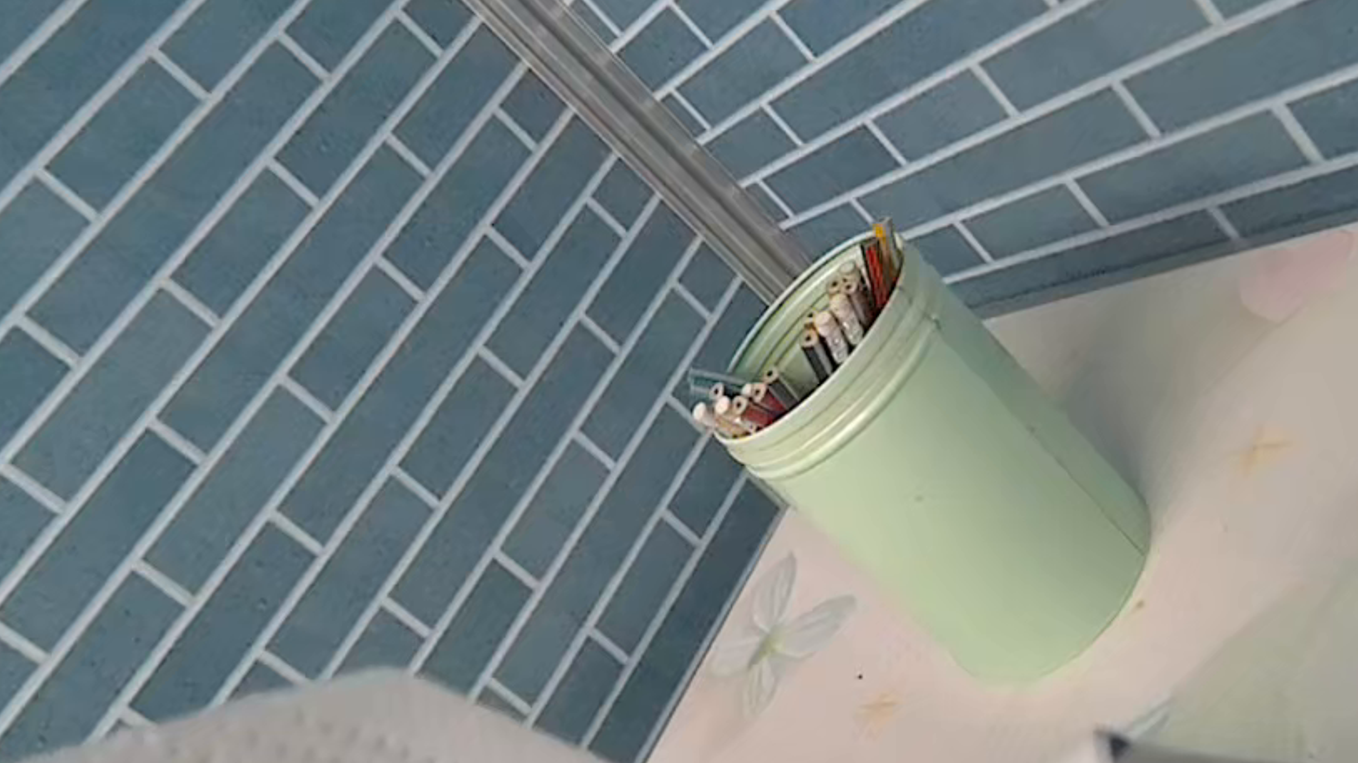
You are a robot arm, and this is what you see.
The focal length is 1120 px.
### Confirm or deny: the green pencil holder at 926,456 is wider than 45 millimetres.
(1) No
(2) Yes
2

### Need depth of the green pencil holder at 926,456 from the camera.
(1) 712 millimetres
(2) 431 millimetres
2

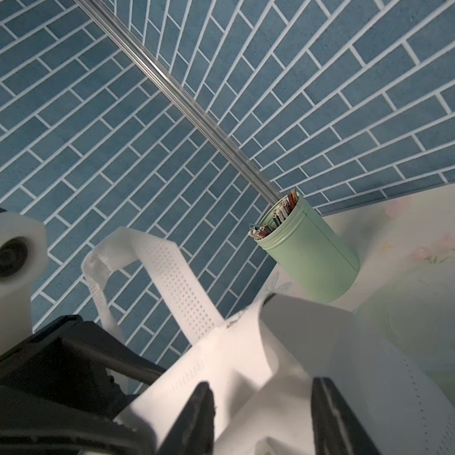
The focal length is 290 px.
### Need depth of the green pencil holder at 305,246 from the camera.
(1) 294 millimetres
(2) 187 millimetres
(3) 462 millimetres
3

